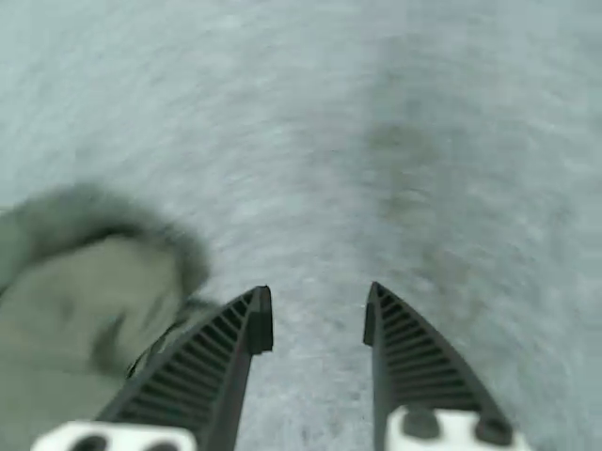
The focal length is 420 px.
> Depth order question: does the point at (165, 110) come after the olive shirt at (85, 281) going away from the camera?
yes
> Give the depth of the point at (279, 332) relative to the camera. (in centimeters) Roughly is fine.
Maybe 28 centimeters.
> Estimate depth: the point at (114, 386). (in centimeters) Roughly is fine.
Roughly 26 centimeters from the viewpoint.
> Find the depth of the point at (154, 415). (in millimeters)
Around 81 millimeters.
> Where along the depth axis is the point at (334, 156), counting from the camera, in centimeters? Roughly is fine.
The depth is 29 centimeters.
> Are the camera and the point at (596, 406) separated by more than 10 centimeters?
yes
